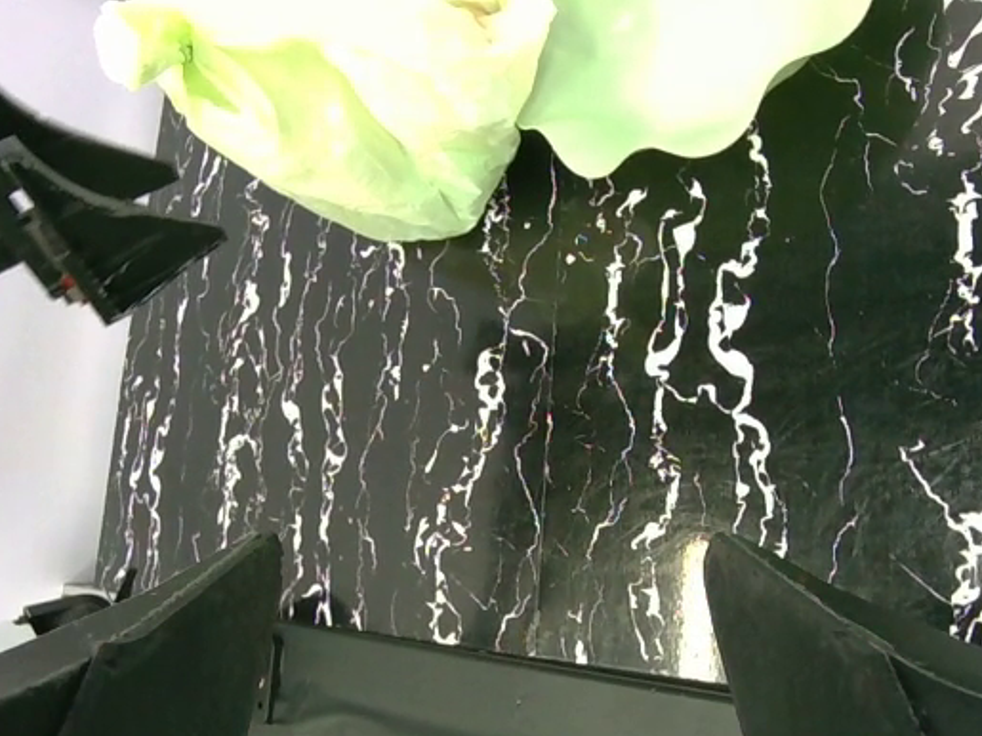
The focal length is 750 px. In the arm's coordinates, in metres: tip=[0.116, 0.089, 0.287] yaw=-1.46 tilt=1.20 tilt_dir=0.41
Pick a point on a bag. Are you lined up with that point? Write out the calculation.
Bag: pixel (367, 100)
Where the gripper would land if it went straight down: (837, 590)
Error right in the image ≈ -0.188 m
Error up in the image ≈ 0.275 m
Image right, in the arm's axes = (cos(yaw), sin(yaw)) = (cos(-1.46), sin(-1.46)) = (0.111, -0.994)
Image up, in the arm's axes = (-sin(yaw), cos(yaw)) = (0.994, 0.111)
Move = error right · image right + error up · image up = -0.188 · (0.111, -0.994) + 0.275 · (0.994, 0.111) = (0.252, 0.217) m
Target = tip + move = (0.116, 0.089) + (0.252, 0.217) = (0.368, 0.306) m
Length of the move = √(0.252² + 0.217²) = 0.333 m
Lined up (within 0.02 m)? 0.333 ≥ 0.02, so no
